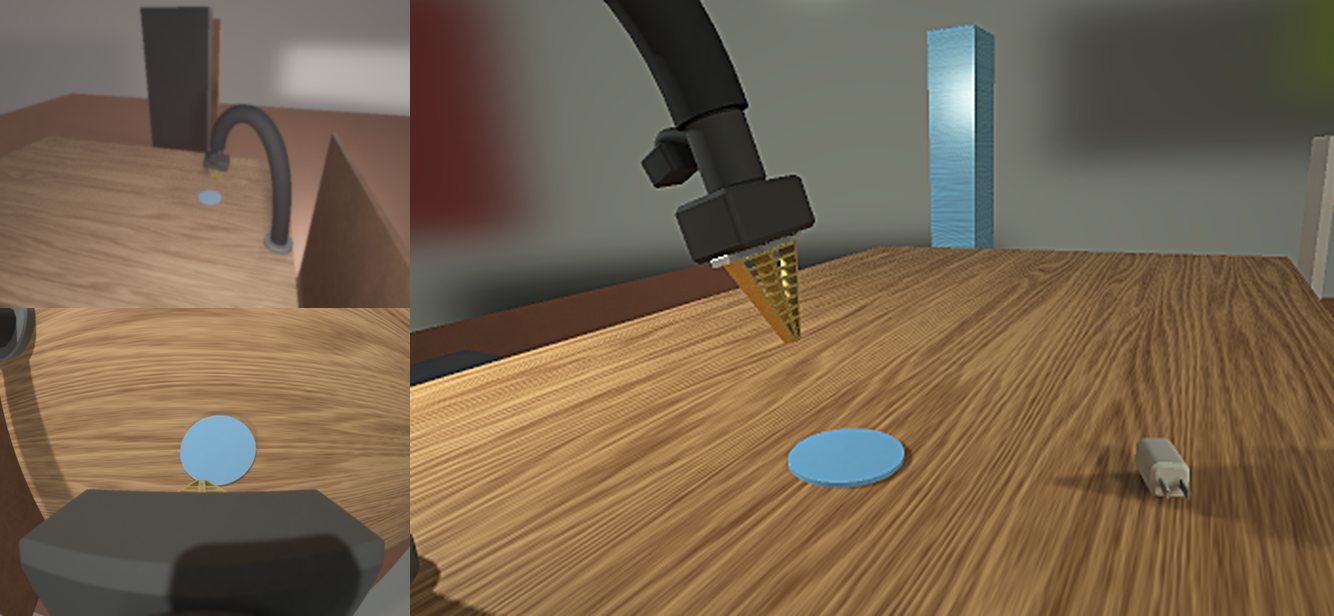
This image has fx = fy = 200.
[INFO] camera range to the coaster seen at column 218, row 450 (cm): 24.9
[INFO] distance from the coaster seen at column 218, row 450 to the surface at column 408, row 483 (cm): 52.3
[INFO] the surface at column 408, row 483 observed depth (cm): 34.1
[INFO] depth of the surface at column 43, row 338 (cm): 16.0
